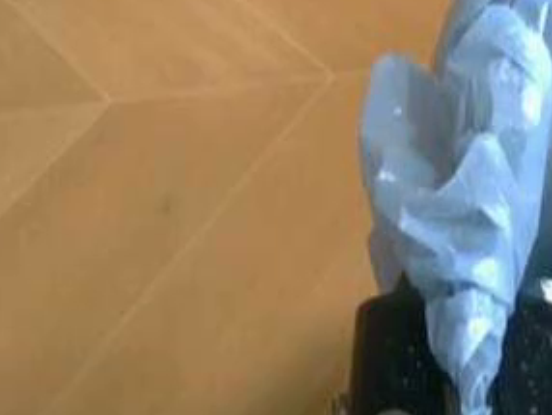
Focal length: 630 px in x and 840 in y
1. What distance is the surface at (207, 375) from the camera at in millimeters? Roughly is fine. Leave out the unit.
470
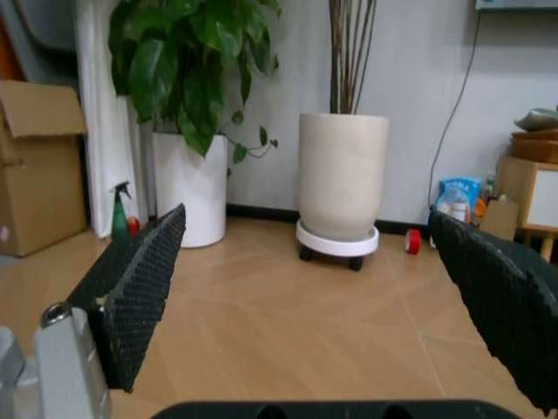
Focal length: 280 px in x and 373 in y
2. What distance is the surface at (313, 110) from the camera at in millimeters? Roughly is fine. Leave out the unit.
1667
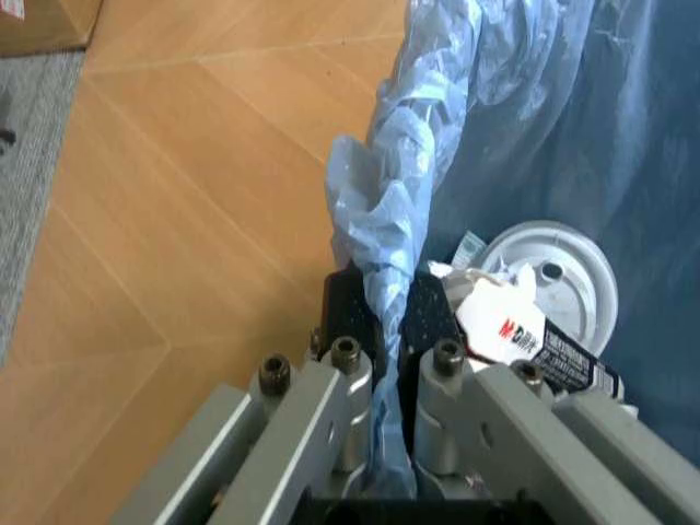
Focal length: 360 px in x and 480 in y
3. What distance is the surface at (34, 218) from the camera at in millimeters? Roughly is fine. Leave out the unit.
498
